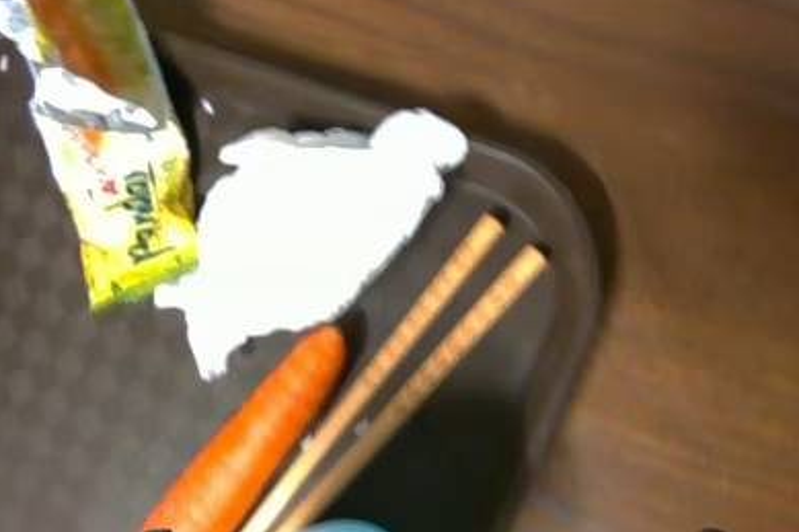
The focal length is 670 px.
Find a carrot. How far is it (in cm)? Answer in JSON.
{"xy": [208, 500], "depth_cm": 22.5}
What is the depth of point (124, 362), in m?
0.259
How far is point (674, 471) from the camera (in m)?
0.216
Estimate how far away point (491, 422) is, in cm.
22.6
